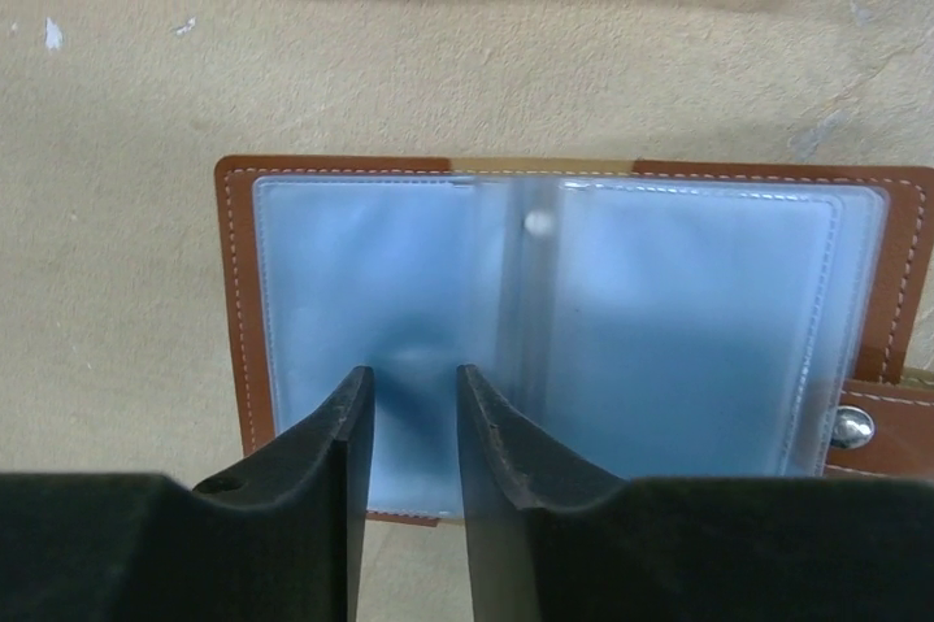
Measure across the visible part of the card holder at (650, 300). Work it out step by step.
Physical span ≈ 14.5 cm
Edge pixels: (264, 345), (855, 345)
Span in the image = 855 − 264 = 591 px
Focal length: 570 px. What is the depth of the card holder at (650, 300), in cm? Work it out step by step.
Distance from the camera = focal length × physical span / span in the image = 570 × 14.5 / 591 = 14.0 cm
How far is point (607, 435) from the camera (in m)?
0.139
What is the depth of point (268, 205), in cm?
14.2
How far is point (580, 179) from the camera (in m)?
0.130
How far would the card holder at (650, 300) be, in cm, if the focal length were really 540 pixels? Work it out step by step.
Distance from the camera = focal length × physical span / span in the image = 540 × 14.5 / 591 = 13.2 cm
